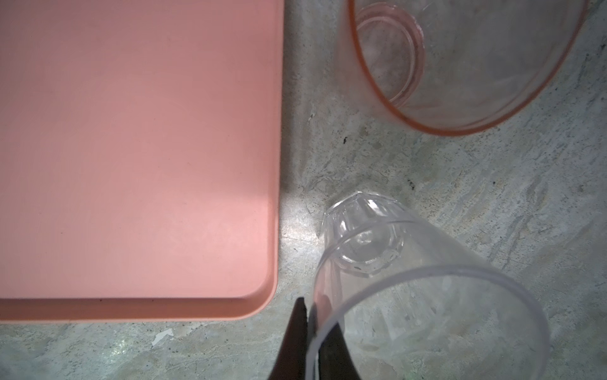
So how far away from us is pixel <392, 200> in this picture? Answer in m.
0.163 m
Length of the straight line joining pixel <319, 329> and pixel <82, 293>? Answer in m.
0.194 m
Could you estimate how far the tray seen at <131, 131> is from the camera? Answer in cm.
13.4 cm
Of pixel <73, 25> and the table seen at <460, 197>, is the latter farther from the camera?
yes
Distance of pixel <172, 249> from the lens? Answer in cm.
15.7 cm
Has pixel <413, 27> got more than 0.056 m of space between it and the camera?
yes
